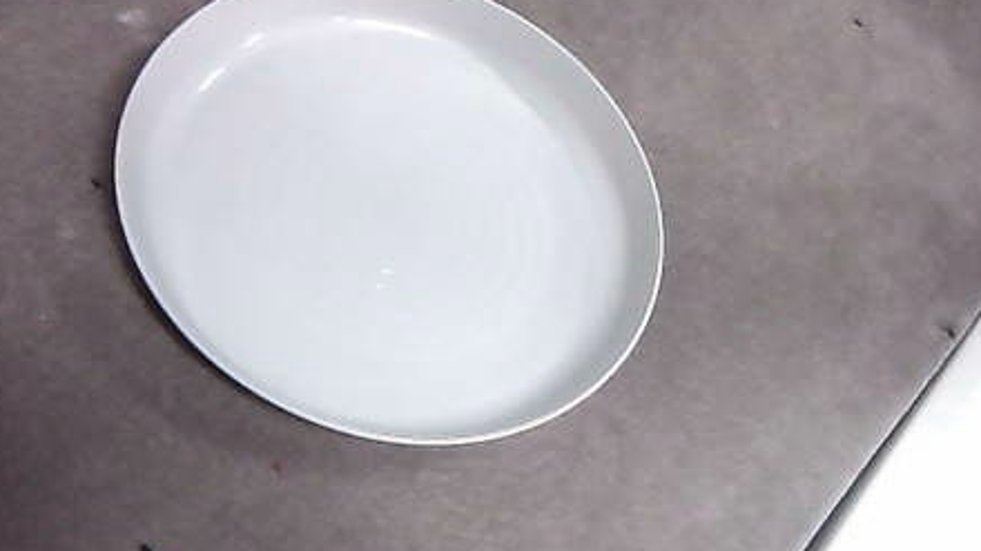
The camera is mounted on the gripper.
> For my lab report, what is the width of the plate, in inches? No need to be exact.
7 in wide.
